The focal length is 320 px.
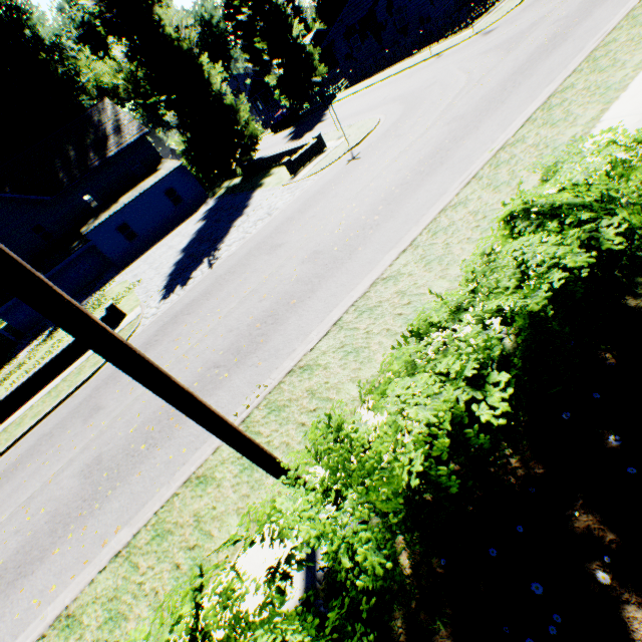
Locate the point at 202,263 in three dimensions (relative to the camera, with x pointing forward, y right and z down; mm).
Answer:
(15414, -5708, -2770)

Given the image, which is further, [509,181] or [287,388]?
[509,181]

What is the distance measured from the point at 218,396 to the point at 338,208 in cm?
786

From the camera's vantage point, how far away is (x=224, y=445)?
5969 millimetres

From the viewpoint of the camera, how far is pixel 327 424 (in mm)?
3070

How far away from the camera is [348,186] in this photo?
12781mm

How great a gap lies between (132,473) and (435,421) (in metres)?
7.12

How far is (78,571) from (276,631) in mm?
5986

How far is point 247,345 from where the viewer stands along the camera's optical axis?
8.24 m

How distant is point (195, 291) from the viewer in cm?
1322

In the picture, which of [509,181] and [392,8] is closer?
[509,181]

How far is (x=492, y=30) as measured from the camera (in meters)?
19.2

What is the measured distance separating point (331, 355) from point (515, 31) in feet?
68.6

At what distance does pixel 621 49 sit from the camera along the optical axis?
29.5 ft

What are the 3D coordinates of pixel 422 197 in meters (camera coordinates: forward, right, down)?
(9.08, 2.88, -3.50)

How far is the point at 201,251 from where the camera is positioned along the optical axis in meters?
17.5

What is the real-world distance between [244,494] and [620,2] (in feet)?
66.3

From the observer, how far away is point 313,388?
19.2ft

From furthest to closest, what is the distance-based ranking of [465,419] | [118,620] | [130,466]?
[130,466], [118,620], [465,419]

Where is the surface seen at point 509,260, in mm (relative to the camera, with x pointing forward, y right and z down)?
(3443, 2018, -651)

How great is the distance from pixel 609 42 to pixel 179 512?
54.6 ft

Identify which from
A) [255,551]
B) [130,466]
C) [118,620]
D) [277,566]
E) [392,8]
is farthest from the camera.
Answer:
[392,8]
